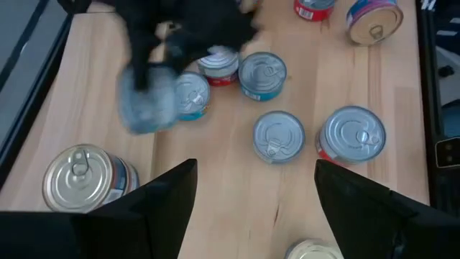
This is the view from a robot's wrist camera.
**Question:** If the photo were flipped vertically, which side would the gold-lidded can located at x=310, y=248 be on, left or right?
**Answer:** Right.

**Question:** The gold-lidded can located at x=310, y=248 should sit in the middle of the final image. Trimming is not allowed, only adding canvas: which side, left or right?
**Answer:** Right.

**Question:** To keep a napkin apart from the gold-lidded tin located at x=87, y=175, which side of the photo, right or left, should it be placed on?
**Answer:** Right.

